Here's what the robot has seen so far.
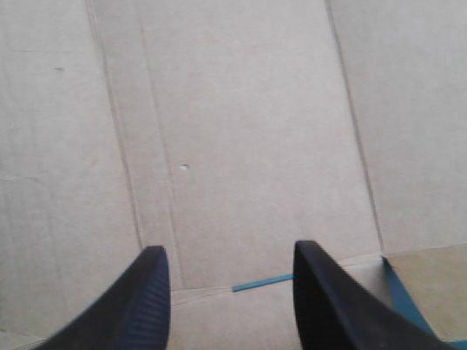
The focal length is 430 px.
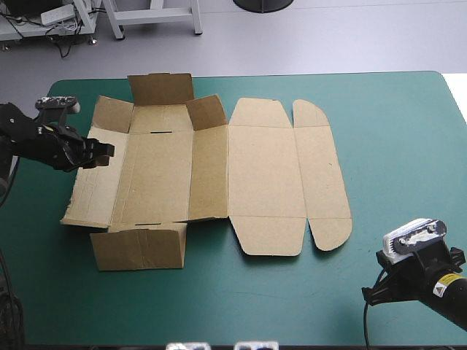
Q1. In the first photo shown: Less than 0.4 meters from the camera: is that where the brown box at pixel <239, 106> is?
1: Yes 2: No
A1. 1

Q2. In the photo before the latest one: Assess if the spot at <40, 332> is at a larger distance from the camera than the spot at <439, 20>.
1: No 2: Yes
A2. 1

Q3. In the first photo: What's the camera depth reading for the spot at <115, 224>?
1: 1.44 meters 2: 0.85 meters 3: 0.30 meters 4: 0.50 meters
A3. 3

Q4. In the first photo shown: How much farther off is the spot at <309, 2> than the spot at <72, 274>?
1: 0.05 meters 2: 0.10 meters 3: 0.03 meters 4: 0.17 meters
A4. 1

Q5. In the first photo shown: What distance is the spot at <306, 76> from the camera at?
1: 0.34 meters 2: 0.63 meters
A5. 1

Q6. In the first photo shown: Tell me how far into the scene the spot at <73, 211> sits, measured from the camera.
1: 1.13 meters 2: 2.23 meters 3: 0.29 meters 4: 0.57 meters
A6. 3

